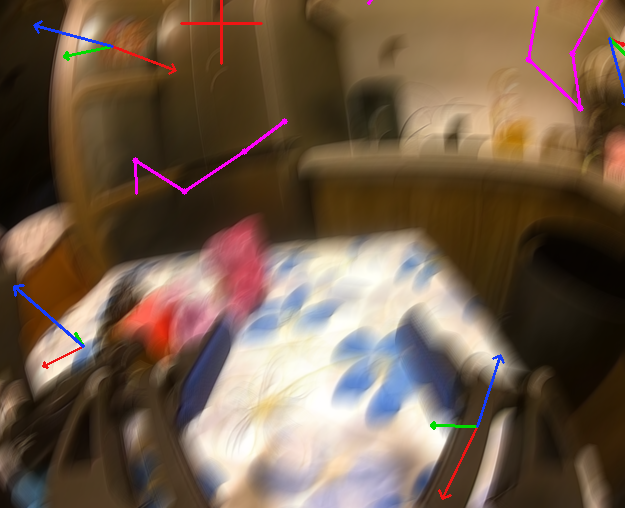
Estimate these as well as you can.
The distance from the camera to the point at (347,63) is 110.4cm.
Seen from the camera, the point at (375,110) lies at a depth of 95.2cm.
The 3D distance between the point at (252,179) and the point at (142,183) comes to 65.2cm.
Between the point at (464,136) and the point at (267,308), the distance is 93.0cm.
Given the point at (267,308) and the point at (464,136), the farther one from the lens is the point at (464,136).
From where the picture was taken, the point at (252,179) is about 89.1cm away.
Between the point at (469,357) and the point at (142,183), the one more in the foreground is the point at (469,357).
